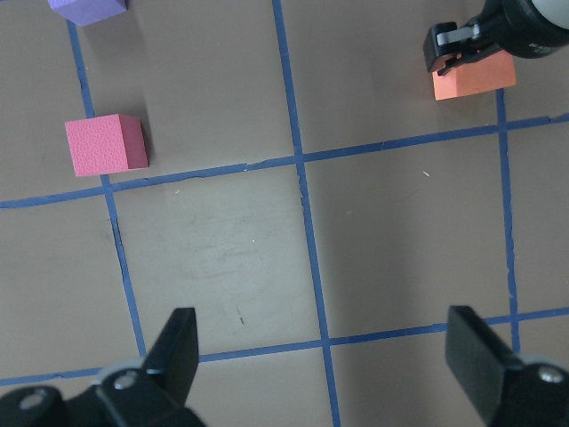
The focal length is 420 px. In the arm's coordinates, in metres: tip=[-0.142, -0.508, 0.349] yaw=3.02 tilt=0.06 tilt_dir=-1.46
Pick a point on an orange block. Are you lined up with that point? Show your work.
Orange block: pixel (492, 73)
Going straight down, the gripper lands at: (312, 201)
Offset right in the picture ≈ 0.184 m
Offset up in the picture ≈ 0.136 m
Picture right, in the arm's axes = (cos(yaw), sin(yaw)) = (cos(3.02), sin(3.02)) = (-0.993, 0.121)
Picture up, in the arm's axes = (-sin(yaw), cos(yaw)) = (-0.121, -0.993)
Move = offset right * picture right + offset up * picture up = 0.184 * (-0.993, 0.121) + 0.136 * (-0.121, -0.993) = (-0.199, -0.113) m
Goal = tip + move = (-0.142, -0.508) + (-0.199, -0.113) = (-0.341, -0.621) m
Length of the move = sqrt((-0.199)^2 + (-0.113)^2) = 0.229 m
Lined up (within 0.02 m)? 0.229 >= 0.02, so no
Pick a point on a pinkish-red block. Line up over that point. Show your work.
Pinkish-red block: pixel (108, 142)
Going straight down, the gripper lands at: (312, 201)
Offset right in the picture ≈ -0.220 m
Offset up in the picture ≈ 0.075 m
Picture right, in the arm's axes = (cos(yaw), sin(yaw)) = (cos(3.02), sin(3.02)) = (-0.993, 0.121)
Picture up, in the arm's axes = (-sin(yaw), cos(yaw)) = (-0.121, -0.993)
Move = offset right * picture right + offset up * picture up = -0.220 * (-0.993, 0.121) + 0.075 * (-0.121, -0.993) = (0.209, -0.101) m
Goal = tip + move = (-0.142, -0.508) + (0.209, -0.101) = (0.067, -0.609) m
Length of the move = sqrt(0.209^2 + (-0.101)^2) = 0.232 m
Already lined up (within 0.02 m)? 0.232 >= 0.02, so no
